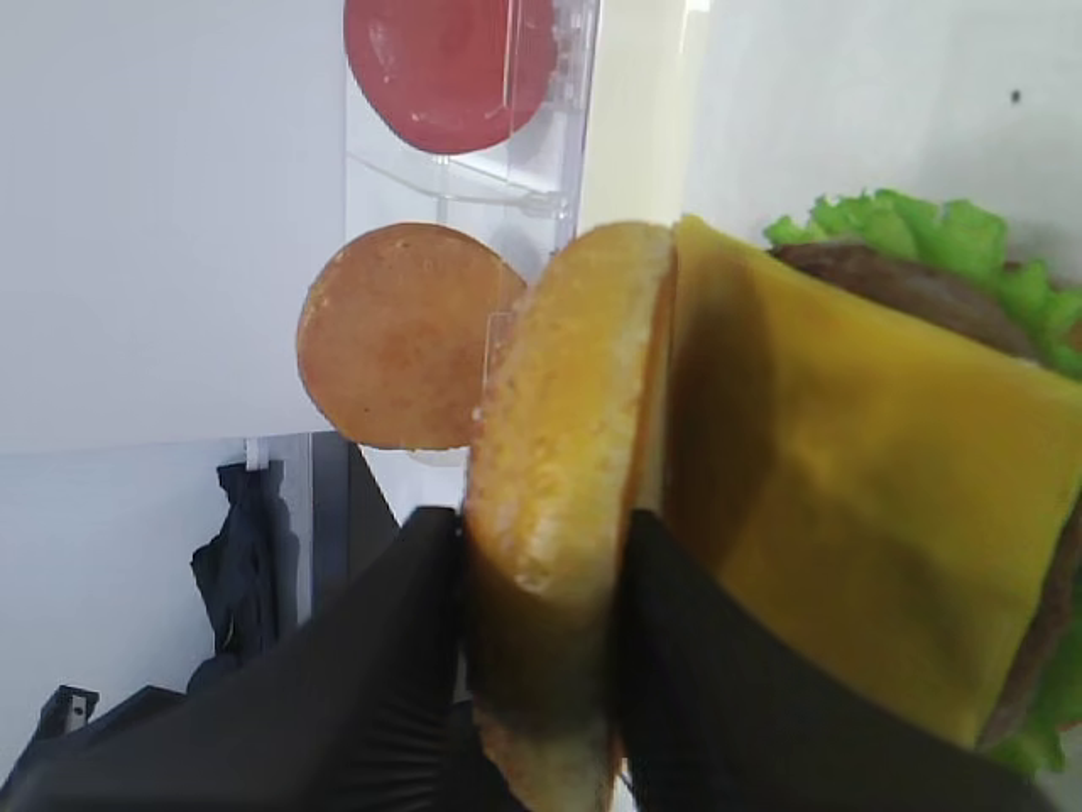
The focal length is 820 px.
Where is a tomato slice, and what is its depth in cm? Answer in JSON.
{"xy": [447, 68], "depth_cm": 30.5}
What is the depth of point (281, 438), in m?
1.295
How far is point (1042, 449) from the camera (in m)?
0.102
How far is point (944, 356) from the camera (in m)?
0.112
